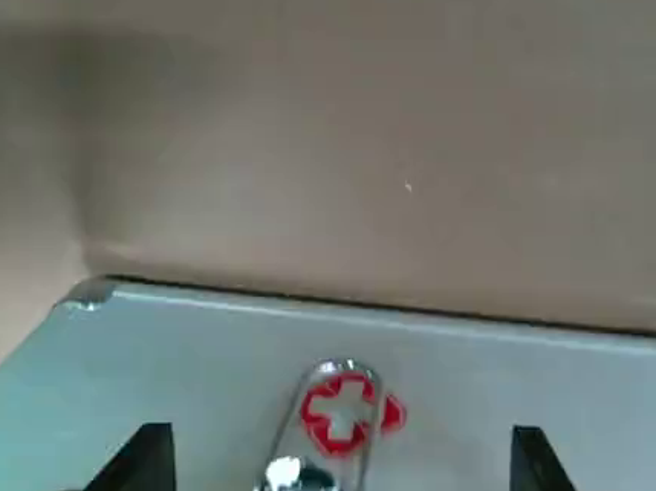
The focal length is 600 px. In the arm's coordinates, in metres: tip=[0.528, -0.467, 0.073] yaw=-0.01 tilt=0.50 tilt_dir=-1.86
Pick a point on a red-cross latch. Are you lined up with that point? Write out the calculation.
Red-cross latch: at (350, 413)
Going straight down, the gripper lands at: (345, 436)
Gap right in the picture ≈ -0.002 m
Gap up in the picture ≈ -0.011 m (as if seen from straight overhead; perspective puts the point's pixel above the landing spot)
Picture right, in the arm's axes = (cos(yaw), sin(yaw)) = (cos(-0.01), sin(-0.01)) = (1.000, -0.010)
Picture up, in the arm's axes = (-sin(yaw), cos(yaw)) = (0.010, 1.000)
Move = gap right × picture right + gap up × picture up = -0.002 × (1.000, -0.010) + (-0.011) × (0.010, 1.000) = (-0.002, -0.011) m
Target = tip + move = (0.528, -0.467) + (-0.002, -0.011) = (0.526, -0.478) m
Distance to move = √((-0.002)² + (-0.011)²) = 0.011 m
Lined up (within 0.02 m)? 0.011 < 0.02, so yes
